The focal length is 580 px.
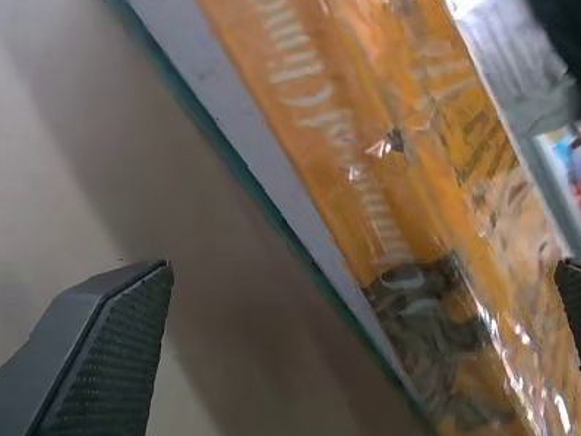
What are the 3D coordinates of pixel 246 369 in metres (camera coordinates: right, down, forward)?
(-0.011, 0.038, 0.144)

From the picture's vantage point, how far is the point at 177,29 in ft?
0.540

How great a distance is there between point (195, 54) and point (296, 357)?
0.090 m

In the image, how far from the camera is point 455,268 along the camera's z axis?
12.1cm

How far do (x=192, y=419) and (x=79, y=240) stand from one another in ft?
0.151

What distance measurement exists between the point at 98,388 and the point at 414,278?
76 mm

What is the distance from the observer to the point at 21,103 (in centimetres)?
12.9

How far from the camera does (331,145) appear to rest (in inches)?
5.04

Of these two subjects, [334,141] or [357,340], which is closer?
[334,141]

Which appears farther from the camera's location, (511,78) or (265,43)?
(511,78)

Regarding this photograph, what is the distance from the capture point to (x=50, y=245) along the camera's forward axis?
120mm

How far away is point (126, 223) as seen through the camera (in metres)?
0.137

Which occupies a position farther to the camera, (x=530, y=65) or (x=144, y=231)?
(x=530, y=65)

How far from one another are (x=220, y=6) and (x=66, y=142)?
4.7 centimetres

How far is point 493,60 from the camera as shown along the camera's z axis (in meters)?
0.902

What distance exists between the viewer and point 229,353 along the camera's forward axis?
14.2cm

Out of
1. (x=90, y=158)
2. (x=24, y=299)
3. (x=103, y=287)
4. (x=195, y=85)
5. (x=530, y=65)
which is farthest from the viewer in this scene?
(x=530, y=65)

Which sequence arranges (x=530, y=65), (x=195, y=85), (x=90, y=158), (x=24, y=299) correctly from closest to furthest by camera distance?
(x=24, y=299) < (x=90, y=158) < (x=195, y=85) < (x=530, y=65)

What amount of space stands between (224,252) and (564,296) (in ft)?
0.285

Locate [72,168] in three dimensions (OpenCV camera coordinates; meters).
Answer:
(-0.049, -0.011, 0.132)

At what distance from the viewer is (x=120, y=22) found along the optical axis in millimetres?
164

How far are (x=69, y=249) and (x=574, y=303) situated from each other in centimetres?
9.9

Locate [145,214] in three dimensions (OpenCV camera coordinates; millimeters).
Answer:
(-35, -1, 141)
